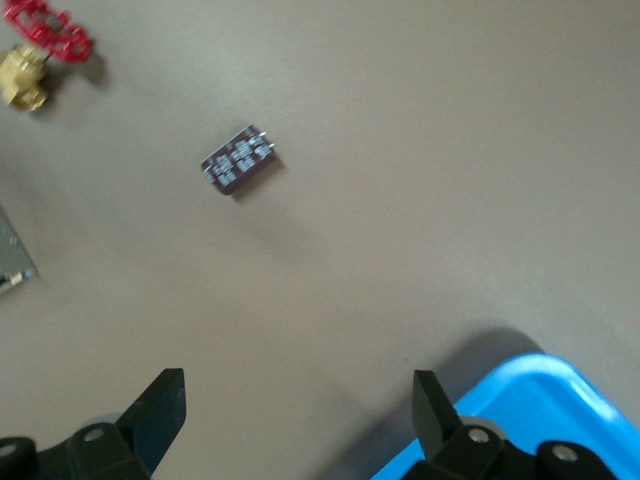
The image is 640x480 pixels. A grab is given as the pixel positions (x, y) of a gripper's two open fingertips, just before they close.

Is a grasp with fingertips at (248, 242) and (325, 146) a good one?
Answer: No

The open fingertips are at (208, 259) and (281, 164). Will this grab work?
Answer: No

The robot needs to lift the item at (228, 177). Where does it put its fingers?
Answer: [[224, 136], [264, 190]]

